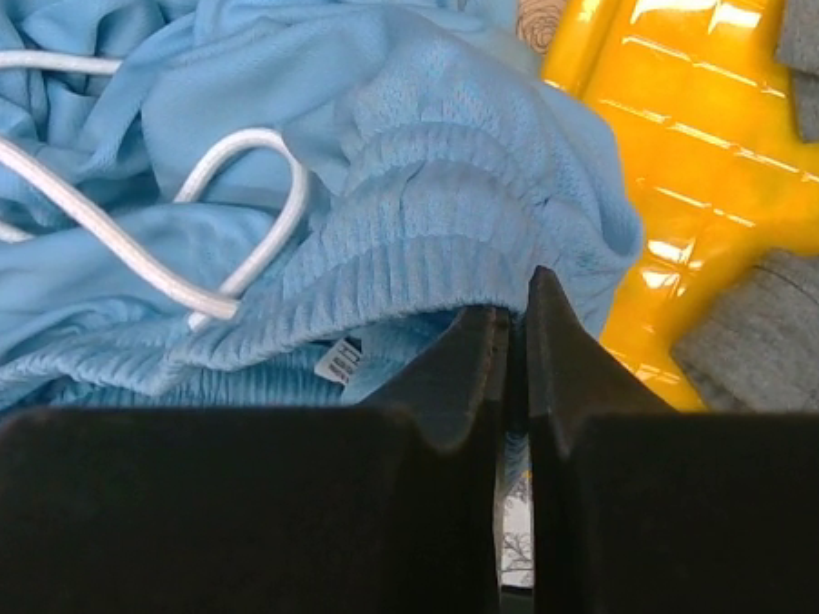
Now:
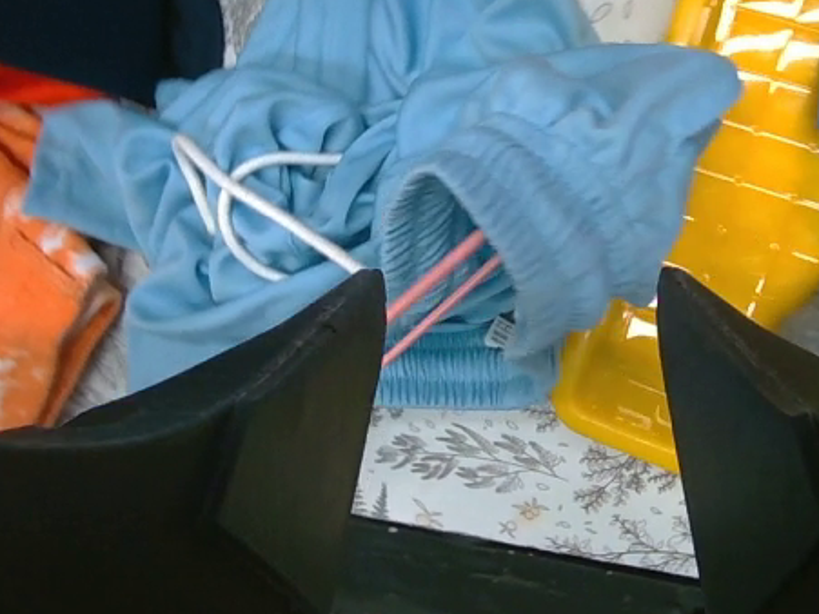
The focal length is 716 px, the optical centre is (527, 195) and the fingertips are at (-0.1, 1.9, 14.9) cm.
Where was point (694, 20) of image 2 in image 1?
out of view
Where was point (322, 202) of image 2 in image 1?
[88, 126]
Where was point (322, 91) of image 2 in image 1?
out of view
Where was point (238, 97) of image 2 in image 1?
out of view
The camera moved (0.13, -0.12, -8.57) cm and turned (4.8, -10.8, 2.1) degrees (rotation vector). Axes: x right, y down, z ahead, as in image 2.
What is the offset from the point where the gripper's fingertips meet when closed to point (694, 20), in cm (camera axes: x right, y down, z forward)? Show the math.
Same point in image 1: out of view, so can't triangulate
Estimated depth ≈ 28.6 cm
Right of the camera = (x - centre x) × depth / focal length = (694 - 527) × 28.6 / 716 = 6.7 cm
Down from the camera = (y - centre y) × depth / focal length = (20 - 195) × 28.6 / 716 = -7.0 cm
Offset = (right, down, depth) - fingertips = (6.7, -7.0, 28.6) - (-0.1, 1.9, 14.9) = (6.8, -8.9, 13.7) cm
Is that point where the fingertips would close? no
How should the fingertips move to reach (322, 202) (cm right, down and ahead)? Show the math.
Same point in image 1: (88, 126)
Lens distortion: small
Without the rotation = (88, 126) rotated by (-4.8, 10.8, -2.1) degrees = (256, 202)
Parallax in x = 256 - 322 = -66 px
Pixels from centre = 256 - 527 = -271 px
Depth = (focal length × move right - pixels from centre × move ahead) / parallax = (716 × 0.13 - (-271) × (-8.57)) / (-66) = (93.08 - 2322.47) / (-66) = -2229.39 / (-66) = 33.8 cm
Right of the camera = (x - centre x) × depth / focal length = (322 - 527) × 33.8 / 716 = -9.7 cm
Down from the camera = (y - centre y) × depth / focal length = (202 - 195) × 33.8 / 716 = 0.3 cm
Offset = (right, down, depth) - fingertips = (-9.7, 0.3, 33.8) - (-0.1, 1.9, 14.9) = (-9.6, -1.6, 18.9) cm
Is that point where the fingertips would close? no
